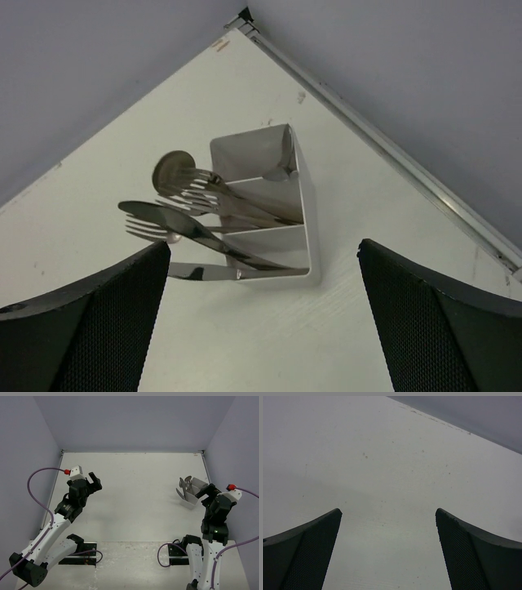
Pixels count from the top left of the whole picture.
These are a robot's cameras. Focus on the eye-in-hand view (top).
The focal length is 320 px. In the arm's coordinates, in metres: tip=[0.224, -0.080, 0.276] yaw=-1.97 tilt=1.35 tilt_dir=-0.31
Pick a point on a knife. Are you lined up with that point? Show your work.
Knife: pixel (195, 233)
Going straight down, the gripper lands at: (340, 310)
Offset right in the picture ≈ -0.116 m
Offset up in the picture ≈ 0.059 m
Picture right, in the arm's axes = (cos(yaw), sin(yaw)) = (cos(-1.97), sin(-1.97)) = (-0.389, -0.921)
Picture up, in the arm's axes = (-sin(yaw), cos(yaw)) = (0.921, -0.389)
Move = offset right × picture right + offset up × picture up = -0.116 × (-0.389, -0.921) + 0.059 × (0.921, -0.389) = (0.099, 0.084) m
Goal = tip + move = (0.224, -0.080) + (0.099, 0.084) = (0.323, 0.004) m
Length of the move = √(0.099² + 0.084²) = 0.130 m
Lined up (within 0.02 m)? 0.130 ≥ 0.02, so no
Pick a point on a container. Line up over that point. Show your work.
Container: pixel (303, 204)
Going straight down, the gripper lands at: (340, 310)
Offset right in the picture ≈ -0.014 m
Offset up in the picture ≈ 0.088 m
Picture right, in the arm's axes = (cos(yaw), sin(yaw)) = (cos(-1.97), sin(-1.97)) = (-0.389, -0.921)
Picture up, in the arm's axes = (-sin(yaw), cos(yaw)) = (0.921, -0.389)
Move = offset right × picture right + offset up × picture up = -0.014 × (-0.389, -0.921) + 0.088 × (0.921, -0.389) = (0.086, -0.021) m
Goal = tip + move = (0.224, -0.080) + (0.086, -0.021) = (0.310, -0.101) m
Length of the move = √(0.086² + (-0.021)²) = 0.089 m
Lined up before the move (within 0.02 m)? 0.089 ≥ 0.02, so no
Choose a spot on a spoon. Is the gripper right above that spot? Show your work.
Spoon: pixel (171, 167)
Going straight down, the gripper lands at: (340, 310)
Offset right in the picture ≈ -0.130 m
Offset up in the picture ≈ 0.118 m
Picture right, in the arm's axes = (cos(yaw), sin(yaw)) = (cos(-1.97), sin(-1.97)) = (-0.389, -0.921)
Picture up, in the arm's axes = (-sin(yaw), cos(yaw)) = (0.921, -0.389)
Move = offset right × picture right + offset up × picture up = -0.130 × (-0.389, -0.921) + 0.118 × (0.921, -0.389) = (0.159, 0.074) m
Goal = tip + move = (0.224, -0.080) + (0.159, 0.074) = (0.383, -0.006) m
Length of the move = √(0.159² + 0.074²) = 0.175 m
Lined up (within 0.02 m)? 0.175 ≥ 0.02, so no
